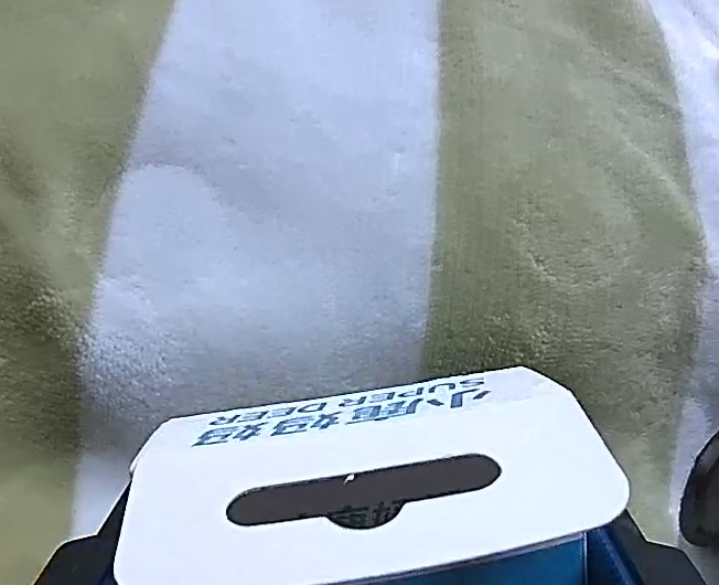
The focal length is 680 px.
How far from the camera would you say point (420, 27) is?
Approximately 166 millimeters.
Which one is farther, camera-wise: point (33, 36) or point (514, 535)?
Point (33, 36).
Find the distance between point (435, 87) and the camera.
Approximately 160 millimeters.
